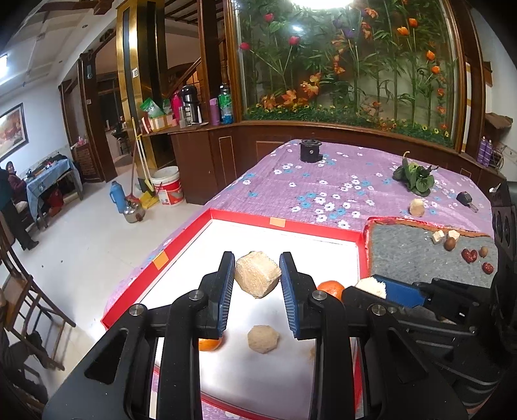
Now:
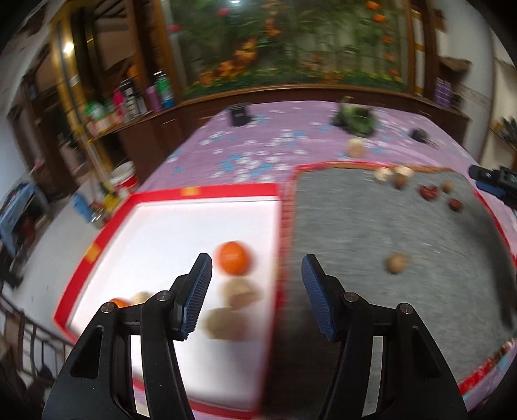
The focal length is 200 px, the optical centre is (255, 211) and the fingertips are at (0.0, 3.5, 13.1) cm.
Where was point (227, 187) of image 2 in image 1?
[312, 226]
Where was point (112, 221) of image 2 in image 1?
[185, 232]
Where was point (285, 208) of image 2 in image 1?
[364, 255]
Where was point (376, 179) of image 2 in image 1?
[432, 239]
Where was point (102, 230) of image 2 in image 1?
[173, 240]
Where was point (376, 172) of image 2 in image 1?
[432, 232]
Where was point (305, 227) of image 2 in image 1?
[378, 275]
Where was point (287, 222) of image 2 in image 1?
[365, 268]
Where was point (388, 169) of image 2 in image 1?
[441, 231]
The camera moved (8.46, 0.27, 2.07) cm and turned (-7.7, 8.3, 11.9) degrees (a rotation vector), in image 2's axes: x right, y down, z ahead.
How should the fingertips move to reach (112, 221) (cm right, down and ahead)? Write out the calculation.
Same point in image 1: (185, 232)
Lens distortion: too large to triangulate
Depth ≈ 26.2 cm
Right of the camera ≈ -23.1 cm
Down from the camera ≈ 1.7 cm
From the fingertips = (right, down, depth) − fingertips = (-23.1, 1.7, 26.2) − (0.0, 3.5, 13.1) = (-23.1, -1.8, 13.1) cm
Between the fingers? no
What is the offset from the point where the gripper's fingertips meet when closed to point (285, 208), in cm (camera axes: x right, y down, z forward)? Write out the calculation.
Same point in image 1: (364, 255)
Lens distortion: too large to triangulate
Depth ≈ 25.7 cm
Right of the camera = (x − centre x) × depth ÷ focal length = (285 − 255) × 25.7 ÷ 200 = 3.9 cm
Down from the camera = (y − centre y) × depth ÷ focal length = (208 − 211) × 25.7 ÷ 200 = -0.4 cm
From the fingertips = (right, down, depth) − fingertips = (3.9, -0.4, 25.7) − (0.0, 3.5, 13.1) = (3.9, -3.9, 12.6) cm
Between the fingers? no
